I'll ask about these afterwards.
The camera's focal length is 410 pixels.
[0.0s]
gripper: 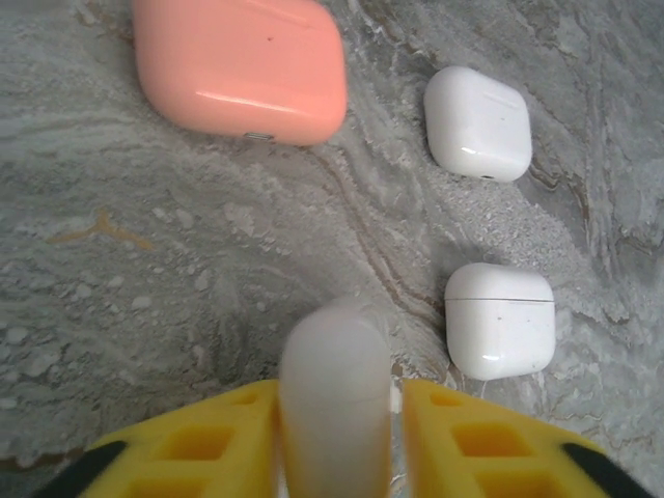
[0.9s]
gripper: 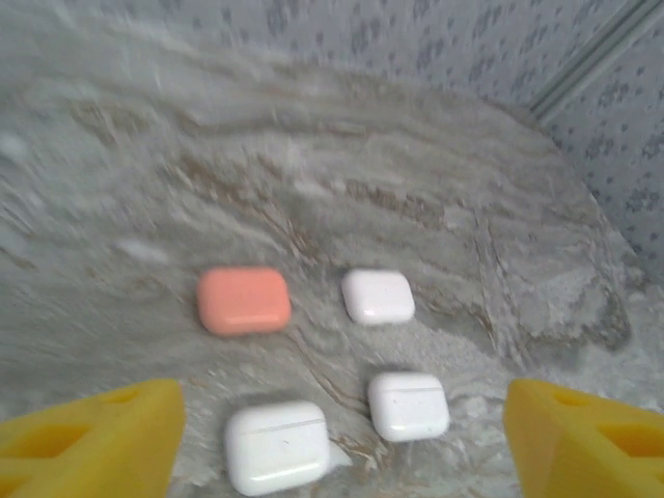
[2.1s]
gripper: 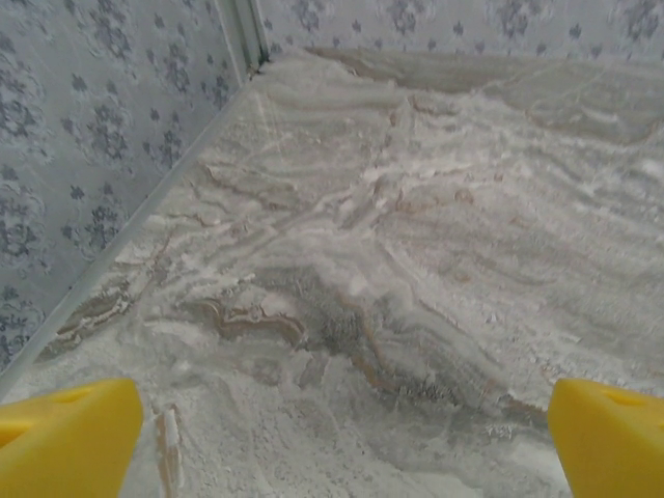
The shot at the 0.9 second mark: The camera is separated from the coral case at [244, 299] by 26 centimeters.
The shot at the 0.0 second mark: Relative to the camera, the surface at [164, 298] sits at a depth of 10 centimeters.
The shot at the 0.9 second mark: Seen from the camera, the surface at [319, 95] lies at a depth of 45 centimeters.
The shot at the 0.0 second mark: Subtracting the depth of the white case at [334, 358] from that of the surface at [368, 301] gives 7 centimeters.
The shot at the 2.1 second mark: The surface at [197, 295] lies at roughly 27 centimeters from the camera.
